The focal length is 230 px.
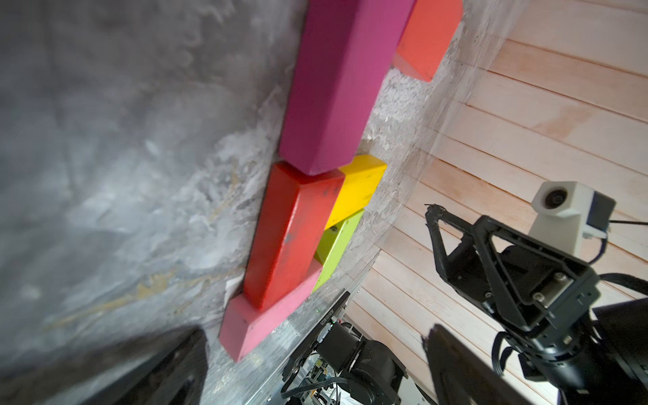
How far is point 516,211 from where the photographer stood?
19.76 inches

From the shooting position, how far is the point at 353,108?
6.7 centimetres

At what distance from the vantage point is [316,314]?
0.319 meters

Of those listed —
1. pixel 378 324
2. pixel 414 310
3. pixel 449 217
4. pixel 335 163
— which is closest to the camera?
pixel 335 163

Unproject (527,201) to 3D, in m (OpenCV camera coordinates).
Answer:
(0.453, -0.011, 0.491)

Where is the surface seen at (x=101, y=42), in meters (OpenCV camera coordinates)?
(-0.031, -0.022, 0.032)

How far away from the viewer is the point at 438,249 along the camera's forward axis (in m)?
0.254

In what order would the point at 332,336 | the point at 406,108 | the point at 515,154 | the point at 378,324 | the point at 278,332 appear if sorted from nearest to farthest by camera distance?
the point at 406,108 < the point at 278,332 < the point at 332,336 < the point at 515,154 < the point at 378,324

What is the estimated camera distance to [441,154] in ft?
1.802

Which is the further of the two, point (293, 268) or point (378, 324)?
point (378, 324)

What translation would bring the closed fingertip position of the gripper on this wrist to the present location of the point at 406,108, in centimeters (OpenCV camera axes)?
(6.1, -11.5, 6.3)

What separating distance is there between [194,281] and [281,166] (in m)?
0.046

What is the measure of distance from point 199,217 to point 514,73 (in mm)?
637

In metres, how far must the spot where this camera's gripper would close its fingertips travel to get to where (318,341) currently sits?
0.356

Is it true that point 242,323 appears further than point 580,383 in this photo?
No

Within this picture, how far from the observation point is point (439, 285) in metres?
0.628

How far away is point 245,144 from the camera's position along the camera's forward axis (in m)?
0.062

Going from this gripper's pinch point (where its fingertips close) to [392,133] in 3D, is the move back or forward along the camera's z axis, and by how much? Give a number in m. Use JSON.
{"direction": "forward", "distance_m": 0.068}

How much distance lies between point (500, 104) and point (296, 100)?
596 mm

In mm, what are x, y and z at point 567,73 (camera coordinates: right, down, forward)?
(461, -233, 421)

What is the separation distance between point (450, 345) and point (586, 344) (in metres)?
0.247

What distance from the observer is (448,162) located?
0.546m

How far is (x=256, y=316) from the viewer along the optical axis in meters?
0.100

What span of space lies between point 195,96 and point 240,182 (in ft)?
0.088

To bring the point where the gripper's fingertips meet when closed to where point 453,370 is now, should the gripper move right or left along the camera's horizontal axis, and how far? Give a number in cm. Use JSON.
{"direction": "right", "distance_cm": 4.7}

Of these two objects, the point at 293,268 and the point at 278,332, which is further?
the point at 278,332

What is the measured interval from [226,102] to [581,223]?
11.73 inches
